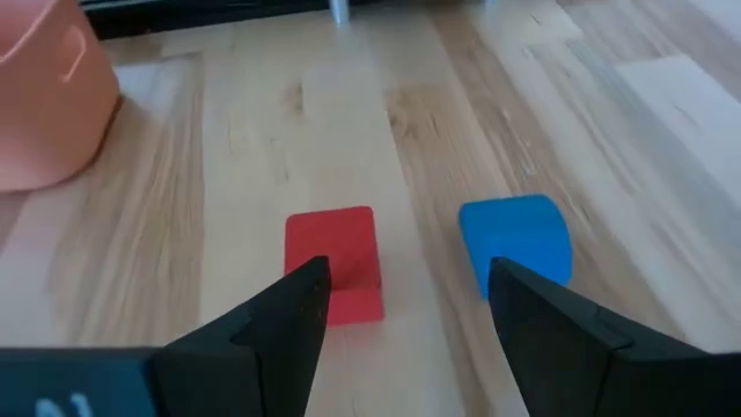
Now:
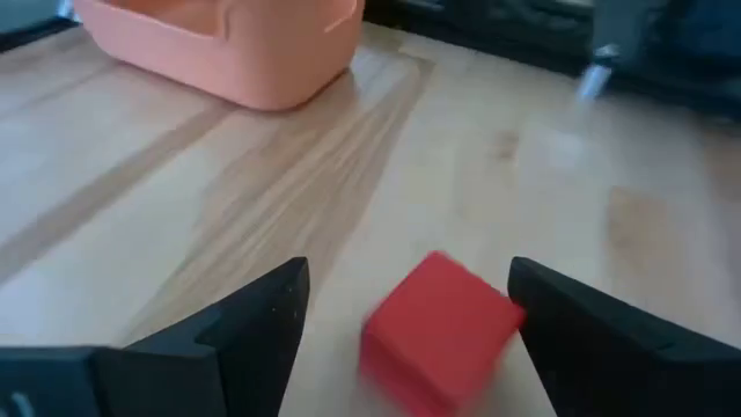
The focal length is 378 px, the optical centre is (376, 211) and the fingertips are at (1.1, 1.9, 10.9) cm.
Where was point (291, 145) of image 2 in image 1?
[106, 197]
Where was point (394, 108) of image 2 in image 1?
[186, 110]
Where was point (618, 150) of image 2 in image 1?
[380, 57]
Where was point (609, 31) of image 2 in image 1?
out of view
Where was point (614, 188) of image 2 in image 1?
[386, 91]
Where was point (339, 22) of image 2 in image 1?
[78, 61]
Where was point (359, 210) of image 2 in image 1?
[200, 219]
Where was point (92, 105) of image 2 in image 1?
out of view
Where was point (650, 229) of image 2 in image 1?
[420, 112]
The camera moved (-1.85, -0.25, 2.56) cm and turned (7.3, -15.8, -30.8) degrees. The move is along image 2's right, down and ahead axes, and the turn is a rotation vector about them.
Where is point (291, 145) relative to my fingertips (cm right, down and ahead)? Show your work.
Match in image 1: (106, 197)
Lens distortion: small
With the camera's turn undone = (106, 197) rotated by (-7.3, 15.8, 30.8) degrees = (265, 150)
Parallax in x = 265 - 291 = -26 px
Pixels from centre = 265 - 376 = -111 px
Depth = (focal length * move right - pixels from centre * move ahead) / parallax = (378 * (-1.85) - (-111) * 2.56) / (-26) = (-699.3 - (-284.16)) / (-26) = -415.14 / (-26) = 16.0 cm
Right of the camera = (x - centre x) * depth / focal length = (291 - 376) * 16.0 / 378 = -3.6 cm
Down from the camera = (y - centre y) * depth / focal length = (145 - 211) * 16.0 / 378 = -2.8 cm
From the fingertips = (right, down, depth) - fingertips = (-3.6, -2.8, 16.0) - (1.1, 1.9, 10.9) = (-4.7, -4.7, 5.1) cm
Is that point where the fingertips would close? no
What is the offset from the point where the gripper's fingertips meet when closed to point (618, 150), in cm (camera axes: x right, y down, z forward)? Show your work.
Match in image 1: (380, 57)
Lens distortion: small
With the camera's turn undone = (380, 57) rotated by (-7.3, 15.8, 30.8) degrees = (550, 152)
Parallax in x = 550 - 618 = -68 px
Pixels from centre = 550 - 376 = 174 px
Depth = (focal length * move right - pixels from centre * move ahead) / parallax = (378 * (-1.85) - 174 * 2.56) / (-68) = (-699.3 - 445.44) / (-68) = -1144.74 / (-68) = 16.8 cm
Right of the camera ~ 10.9 cm
Down from the camera ~ -2.8 cm
From the fingertips = (right, down, depth) - fingertips = (10.9, -2.8, 16.8) - (1.1, 1.9, 10.9) = (9.8, -4.7, 5.9) cm
Is that point where the fingertips would close? no
